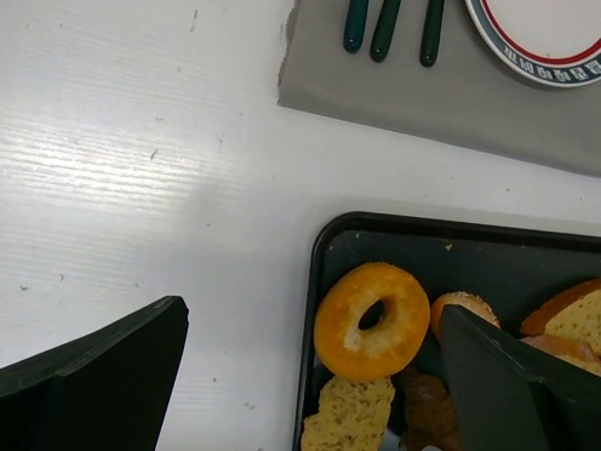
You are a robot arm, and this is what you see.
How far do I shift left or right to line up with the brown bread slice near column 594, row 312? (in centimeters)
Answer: 25.3 cm right
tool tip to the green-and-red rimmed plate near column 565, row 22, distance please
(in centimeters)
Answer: approximately 40.3 cm
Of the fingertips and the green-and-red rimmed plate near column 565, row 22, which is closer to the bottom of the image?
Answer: the fingertips
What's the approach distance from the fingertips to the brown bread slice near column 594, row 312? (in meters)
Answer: approximately 0.161 m
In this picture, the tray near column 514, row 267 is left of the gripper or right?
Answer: right
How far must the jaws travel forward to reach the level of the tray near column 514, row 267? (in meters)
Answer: approximately 0.191 m
